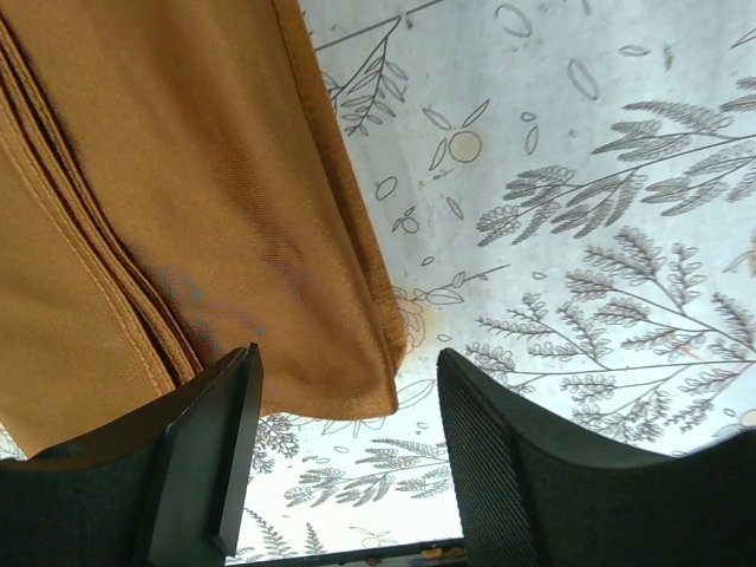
How far do the fingertips need to slide left or right to match up with the cloth at [98, 156]? 7.3 cm left
gripper pushed 2.8 cm where it points... still short of the cloth at [98, 156]? yes
